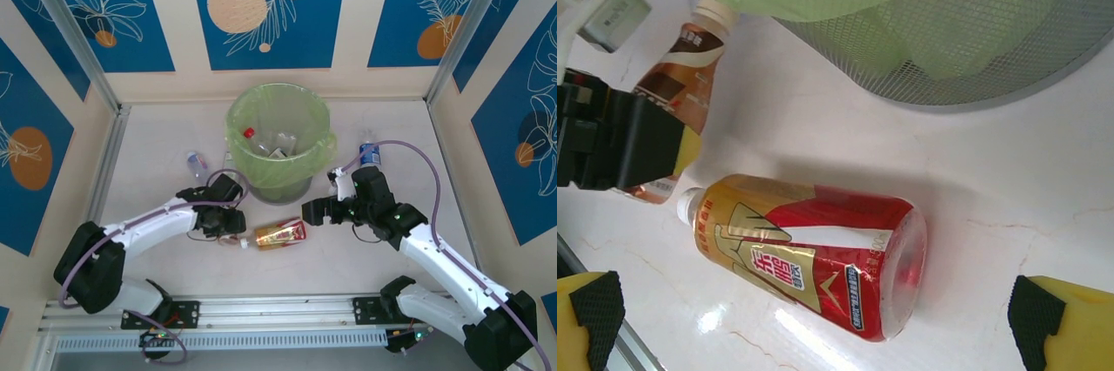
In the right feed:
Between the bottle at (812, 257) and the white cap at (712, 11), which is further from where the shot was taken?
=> The white cap lies farther out.
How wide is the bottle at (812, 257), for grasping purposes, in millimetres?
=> roughly 68 millimetres
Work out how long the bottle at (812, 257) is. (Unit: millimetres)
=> I'd guess 144 millimetres.
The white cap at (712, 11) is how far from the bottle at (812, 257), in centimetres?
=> Around 20.9 centimetres.
